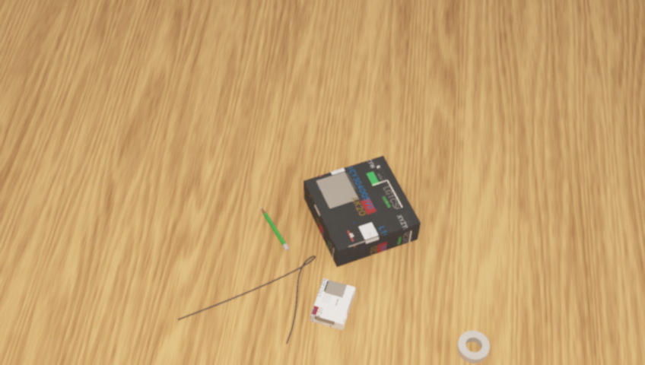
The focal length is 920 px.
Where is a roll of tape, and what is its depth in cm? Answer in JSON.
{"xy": [473, 355], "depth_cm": 176.7}
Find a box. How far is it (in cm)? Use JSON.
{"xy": [360, 211], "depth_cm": 190.4}
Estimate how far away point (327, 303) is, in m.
1.820
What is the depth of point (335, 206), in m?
1.910
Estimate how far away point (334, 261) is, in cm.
190.3
